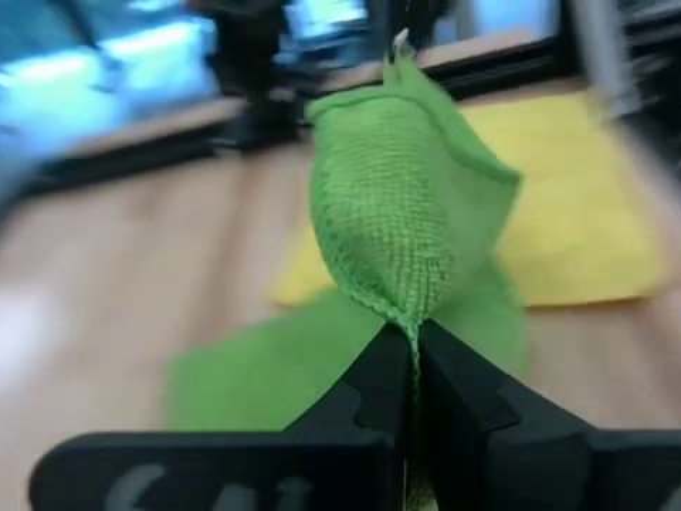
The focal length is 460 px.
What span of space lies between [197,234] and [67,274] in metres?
0.148

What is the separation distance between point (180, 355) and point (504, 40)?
563 millimetres

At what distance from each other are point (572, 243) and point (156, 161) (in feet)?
1.736

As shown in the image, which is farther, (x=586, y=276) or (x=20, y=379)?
(x=20, y=379)

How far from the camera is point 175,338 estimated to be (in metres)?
0.377

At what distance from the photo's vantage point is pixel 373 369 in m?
0.077

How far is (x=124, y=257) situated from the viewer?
49.6 centimetres

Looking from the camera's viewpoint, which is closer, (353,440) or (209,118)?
(353,440)

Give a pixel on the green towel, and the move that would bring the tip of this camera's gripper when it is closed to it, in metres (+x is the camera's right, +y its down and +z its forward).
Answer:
[406, 315], offset (0.000, -0.006, -0.001)

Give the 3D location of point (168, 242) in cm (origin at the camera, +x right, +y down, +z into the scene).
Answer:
(-18.1, -1.4, 49.4)

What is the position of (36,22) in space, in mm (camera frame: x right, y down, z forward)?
(-2226, -1712, 3470)

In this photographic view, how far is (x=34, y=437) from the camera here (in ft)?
1.115

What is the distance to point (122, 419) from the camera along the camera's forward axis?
1.081 ft

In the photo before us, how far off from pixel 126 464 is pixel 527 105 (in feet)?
1.771

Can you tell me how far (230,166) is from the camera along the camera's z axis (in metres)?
0.581

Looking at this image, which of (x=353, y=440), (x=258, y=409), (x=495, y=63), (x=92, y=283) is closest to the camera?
(x=353, y=440)

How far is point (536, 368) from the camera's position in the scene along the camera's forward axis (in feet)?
0.879

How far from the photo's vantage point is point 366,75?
0.613m
